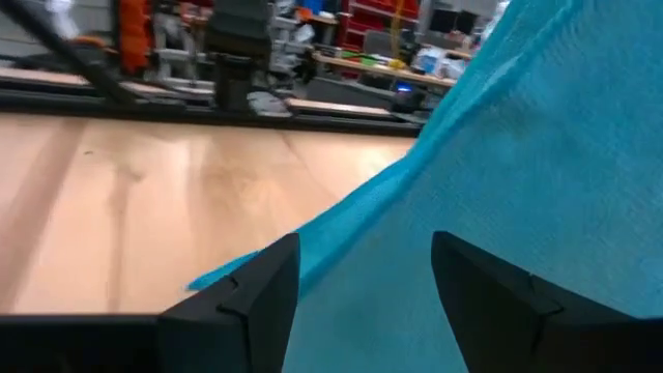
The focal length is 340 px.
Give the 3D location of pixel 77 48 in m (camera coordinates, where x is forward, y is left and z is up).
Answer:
(0.378, 0.290, 0.160)

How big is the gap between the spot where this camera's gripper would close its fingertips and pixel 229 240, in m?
0.18

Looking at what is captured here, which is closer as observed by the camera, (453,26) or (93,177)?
(93,177)

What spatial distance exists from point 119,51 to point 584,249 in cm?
254.7

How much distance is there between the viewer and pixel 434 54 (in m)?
2.80

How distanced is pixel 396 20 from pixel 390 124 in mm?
3492

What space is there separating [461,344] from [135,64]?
2.54m

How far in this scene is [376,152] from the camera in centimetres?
52.8

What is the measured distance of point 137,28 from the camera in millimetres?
2044

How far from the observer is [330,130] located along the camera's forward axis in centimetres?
57.0

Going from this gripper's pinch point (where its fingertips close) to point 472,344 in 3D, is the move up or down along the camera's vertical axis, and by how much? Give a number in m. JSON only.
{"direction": "down", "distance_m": 0.019}

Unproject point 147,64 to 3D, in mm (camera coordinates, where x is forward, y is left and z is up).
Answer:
(2137, 1187, 799)

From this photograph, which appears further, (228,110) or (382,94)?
(382,94)

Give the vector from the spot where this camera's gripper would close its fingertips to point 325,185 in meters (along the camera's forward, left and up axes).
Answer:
(0.276, 0.019, 0.023)

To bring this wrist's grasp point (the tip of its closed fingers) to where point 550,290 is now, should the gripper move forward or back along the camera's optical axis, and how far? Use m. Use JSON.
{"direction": "back", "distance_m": 0.042}

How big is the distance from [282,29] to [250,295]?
222.9 cm

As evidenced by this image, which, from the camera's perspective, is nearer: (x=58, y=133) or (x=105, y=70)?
(x=58, y=133)

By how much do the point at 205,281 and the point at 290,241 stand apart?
151mm

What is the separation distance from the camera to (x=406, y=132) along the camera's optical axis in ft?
2.11

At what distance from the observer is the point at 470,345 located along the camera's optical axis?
8.3 centimetres

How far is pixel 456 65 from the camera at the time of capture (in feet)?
9.69

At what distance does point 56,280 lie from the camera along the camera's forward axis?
197 millimetres

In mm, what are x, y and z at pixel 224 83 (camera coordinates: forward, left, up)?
(462, 150, 146)

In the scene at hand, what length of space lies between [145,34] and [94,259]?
7.701ft

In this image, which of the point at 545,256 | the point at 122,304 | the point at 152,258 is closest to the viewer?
the point at 545,256

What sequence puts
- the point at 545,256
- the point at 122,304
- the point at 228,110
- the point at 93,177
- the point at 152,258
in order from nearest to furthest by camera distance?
the point at 545,256, the point at 122,304, the point at 152,258, the point at 93,177, the point at 228,110

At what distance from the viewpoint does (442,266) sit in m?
0.10
